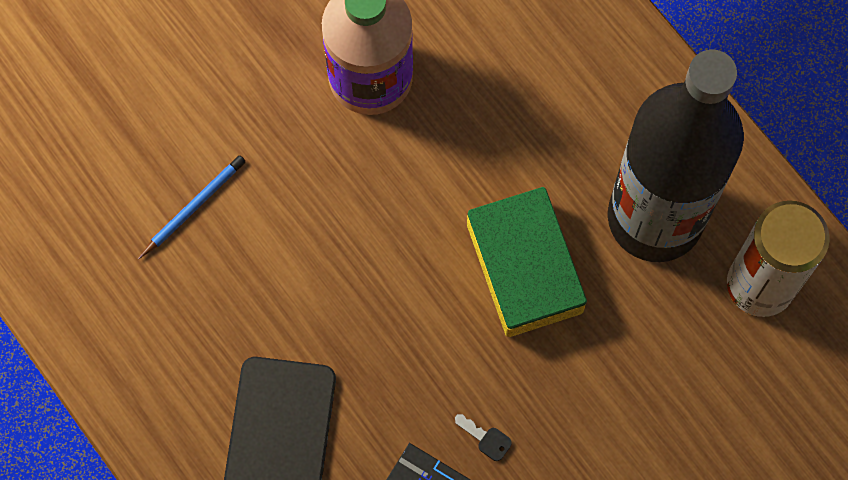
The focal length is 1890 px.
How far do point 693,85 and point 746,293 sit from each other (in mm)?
273

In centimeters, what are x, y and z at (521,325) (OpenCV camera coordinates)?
(7.3, 6.4, 141.5)

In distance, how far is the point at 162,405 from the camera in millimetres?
1426

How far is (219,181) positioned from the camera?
1470 millimetres

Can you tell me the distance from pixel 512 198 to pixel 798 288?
225 millimetres

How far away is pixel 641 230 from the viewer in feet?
4.584

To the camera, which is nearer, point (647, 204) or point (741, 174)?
point (647, 204)

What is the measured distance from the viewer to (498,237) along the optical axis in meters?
1.430

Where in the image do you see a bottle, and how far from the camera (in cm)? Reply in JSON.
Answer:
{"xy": [368, 53], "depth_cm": 138.8}

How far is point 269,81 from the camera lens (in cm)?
150.2

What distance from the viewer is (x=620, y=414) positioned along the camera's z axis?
142.5cm

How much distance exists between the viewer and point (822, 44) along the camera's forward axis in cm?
226.4

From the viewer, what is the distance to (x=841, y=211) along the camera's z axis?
220.4cm

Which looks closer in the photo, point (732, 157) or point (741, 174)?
point (732, 157)

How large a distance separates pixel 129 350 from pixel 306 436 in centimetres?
15.3

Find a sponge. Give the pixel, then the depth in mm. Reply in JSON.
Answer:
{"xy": [526, 262], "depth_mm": 1425}

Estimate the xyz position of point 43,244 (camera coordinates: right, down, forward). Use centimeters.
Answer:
(-29.5, 0.3, 146.3)

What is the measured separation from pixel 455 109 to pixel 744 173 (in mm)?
233

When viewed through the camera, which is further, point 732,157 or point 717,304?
point 717,304
